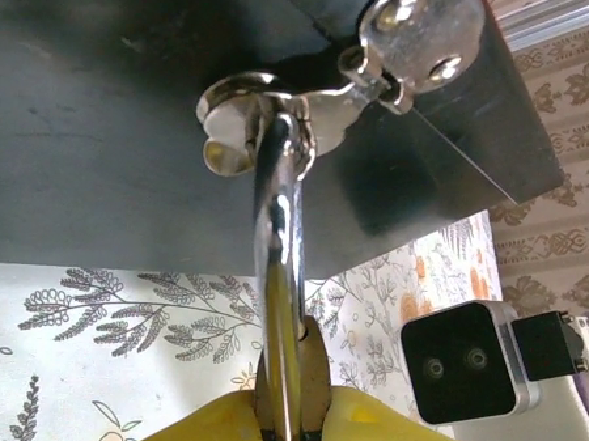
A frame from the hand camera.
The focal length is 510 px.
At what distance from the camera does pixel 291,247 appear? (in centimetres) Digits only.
6.8

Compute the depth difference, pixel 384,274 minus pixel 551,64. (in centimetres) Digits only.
-41.1

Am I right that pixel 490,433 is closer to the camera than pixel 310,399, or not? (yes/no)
no

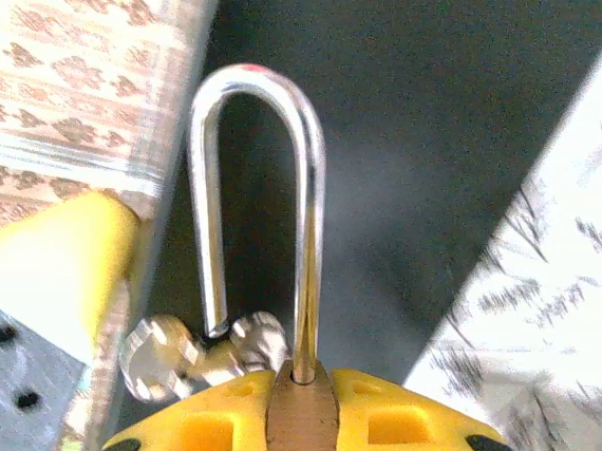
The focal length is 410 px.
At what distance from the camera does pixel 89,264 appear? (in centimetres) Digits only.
9.9

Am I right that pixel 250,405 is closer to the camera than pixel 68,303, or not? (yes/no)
yes

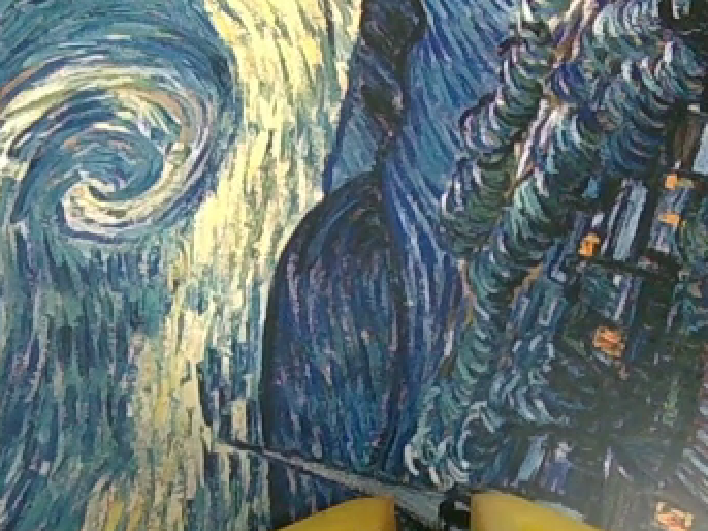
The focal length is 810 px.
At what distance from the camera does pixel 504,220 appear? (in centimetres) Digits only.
11.7

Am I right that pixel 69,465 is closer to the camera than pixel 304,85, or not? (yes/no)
yes

